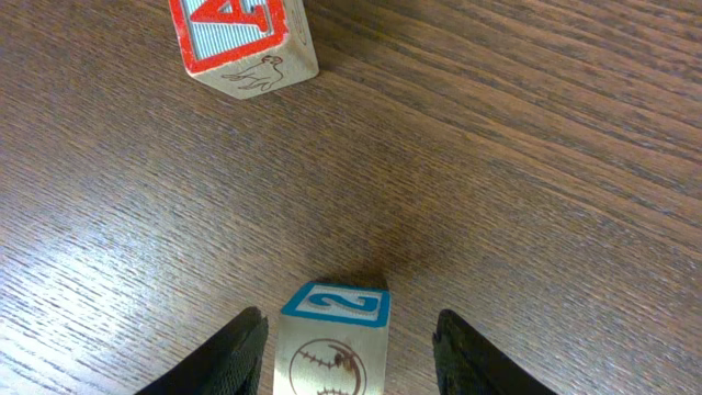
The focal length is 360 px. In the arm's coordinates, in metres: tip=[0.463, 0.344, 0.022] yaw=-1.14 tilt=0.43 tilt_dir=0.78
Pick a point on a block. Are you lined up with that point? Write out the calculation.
Block: pixel (335, 316)
Going straight down, the gripper lands at: (347, 327)
Gap right in the image ≈ -0.003 m
Gap up in the image ≈ 0.003 m
Image right, in the arm's axes = (cos(yaw), sin(yaw)) = (cos(-1.14), sin(-1.14)) = (0.418, -0.909)
Image up, in the arm's axes = (-sin(yaw), cos(yaw)) = (0.909, 0.418)
Move = gap right × image right + gap up × image up = -0.003 × (0.418, -0.909) + 0.003 × (0.909, 0.418) = (0.001, 0.004) m
Target = tip + move = (0.463, 0.344) + (0.001, 0.004) = (0.464, 0.348) m
Distance to move = √(0.001² + 0.004²) = 0.004 m
Lined up (within 0.02 m)? 0.004 < 0.02, so yes
